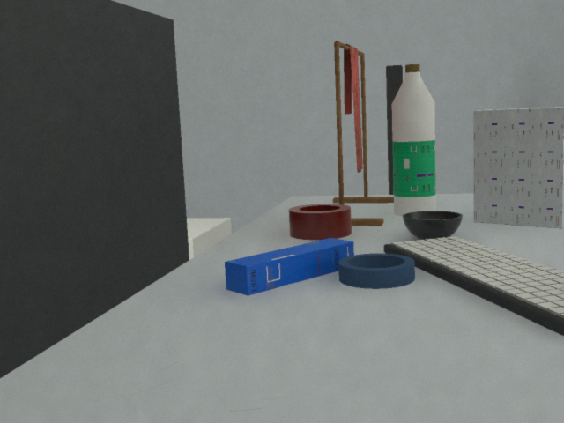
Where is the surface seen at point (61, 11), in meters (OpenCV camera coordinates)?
(-0.422, -0.382, 1.274)

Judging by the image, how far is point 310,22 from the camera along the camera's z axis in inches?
165.20

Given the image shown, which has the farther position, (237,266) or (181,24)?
(181,24)

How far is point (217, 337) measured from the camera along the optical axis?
690 mm

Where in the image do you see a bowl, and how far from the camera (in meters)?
(432, 226), 1.096 meters

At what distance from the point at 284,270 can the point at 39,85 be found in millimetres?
626

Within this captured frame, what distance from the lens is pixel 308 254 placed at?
0.905 m

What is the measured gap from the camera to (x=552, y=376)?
554 millimetres

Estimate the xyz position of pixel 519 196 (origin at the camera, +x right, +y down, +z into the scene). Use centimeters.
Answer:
(43.5, -2.8, 122.1)

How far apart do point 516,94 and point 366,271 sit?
9.707 feet

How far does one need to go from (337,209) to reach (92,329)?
58.0 cm

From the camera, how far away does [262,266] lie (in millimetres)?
851

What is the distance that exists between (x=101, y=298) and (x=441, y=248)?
2.503ft

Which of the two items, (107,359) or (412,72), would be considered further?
(412,72)

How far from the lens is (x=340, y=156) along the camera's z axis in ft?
4.252

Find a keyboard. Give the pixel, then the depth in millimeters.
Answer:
(492, 277), 815 millimeters

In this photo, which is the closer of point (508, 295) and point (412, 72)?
point (508, 295)

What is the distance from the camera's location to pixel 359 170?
141.8 centimetres

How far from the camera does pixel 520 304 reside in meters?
0.711
